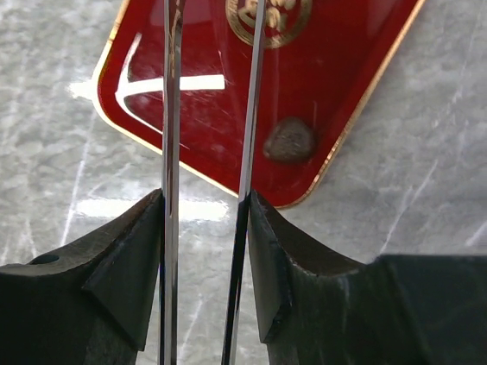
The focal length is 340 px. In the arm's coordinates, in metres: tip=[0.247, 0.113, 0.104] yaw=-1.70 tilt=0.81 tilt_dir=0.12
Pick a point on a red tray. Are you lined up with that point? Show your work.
Red tray: at (342, 10)
Where the gripper would land if it went straight down: (244, 169)
Offset right in the image: about 0.063 m
Offset up in the image: about 0.103 m
Image right, in the arm's axes = (cos(yaw), sin(yaw)) = (cos(-1.70), sin(-1.70)) = (-0.129, -0.992)
Image up, in the arm's axes = (-sin(yaw), cos(yaw)) = (0.992, -0.129)
Move = offset right * image right + offset up * image up = 0.063 * (-0.129, -0.992) + 0.103 * (0.992, -0.129) = (0.094, -0.076) m
Goal = tip + move = (0.247, 0.113) + (0.094, -0.076) = (0.341, 0.037) m
Length of the move = sqrt(0.094^2 + (-0.076)^2) = 0.121 m
Lined up (within 0.02 m)? 0.121 >= 0.02, so no
